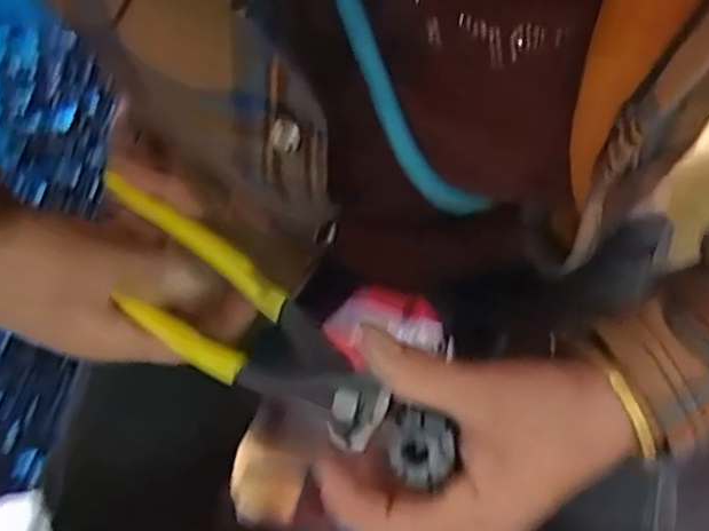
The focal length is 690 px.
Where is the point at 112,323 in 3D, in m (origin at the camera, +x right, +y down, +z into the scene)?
(-0.101, 0.024, 0.290)

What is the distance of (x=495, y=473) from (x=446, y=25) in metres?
0.157

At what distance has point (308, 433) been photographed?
1.018 m

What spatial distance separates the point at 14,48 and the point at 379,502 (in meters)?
0.660

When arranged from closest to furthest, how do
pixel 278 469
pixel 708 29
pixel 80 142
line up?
pixel 708 29
pixel 80 142
pixel 278 469

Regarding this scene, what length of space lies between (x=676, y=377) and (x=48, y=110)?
724mm

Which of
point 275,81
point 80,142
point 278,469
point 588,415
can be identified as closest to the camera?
point 275,81

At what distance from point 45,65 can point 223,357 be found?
2.021ft

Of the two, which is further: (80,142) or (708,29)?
(80,142)

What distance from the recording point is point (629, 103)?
20.7cm

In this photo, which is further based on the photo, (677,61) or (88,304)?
(88,304)

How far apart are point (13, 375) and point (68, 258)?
0.577m

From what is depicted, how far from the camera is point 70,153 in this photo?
82.6 centimetres

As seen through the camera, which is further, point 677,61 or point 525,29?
point 525,29

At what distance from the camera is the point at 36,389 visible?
32.66 inches

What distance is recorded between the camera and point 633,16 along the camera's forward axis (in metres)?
0.194

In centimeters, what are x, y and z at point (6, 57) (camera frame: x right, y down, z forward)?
(-35.2, -21.0, 70.3)

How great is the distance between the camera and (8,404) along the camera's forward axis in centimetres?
78.0

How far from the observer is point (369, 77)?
9.29 inches

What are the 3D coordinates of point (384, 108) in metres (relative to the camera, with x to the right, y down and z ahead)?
(0.011, -0.056, 0.247)

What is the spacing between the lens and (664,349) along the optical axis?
27.8 centimetres

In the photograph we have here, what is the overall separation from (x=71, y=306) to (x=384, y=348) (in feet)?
0.433

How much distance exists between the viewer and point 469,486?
0.247 m
